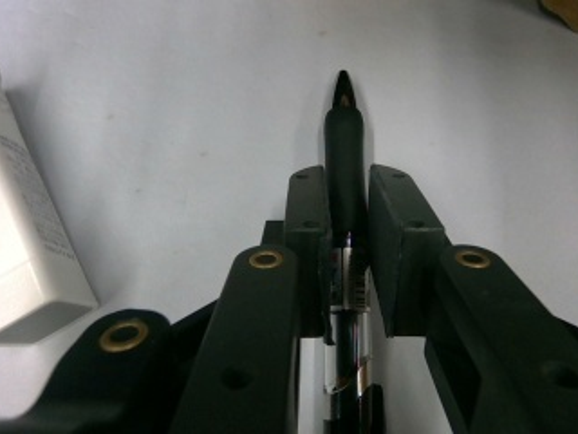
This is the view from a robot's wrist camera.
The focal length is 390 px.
distance camera to the black pen at (344, 143): 10.2 centimetres
point (416, 375) → point (338, 138) length: 6.4 centimetres
point (365, 254) depth estimate: 9.5 centimetres
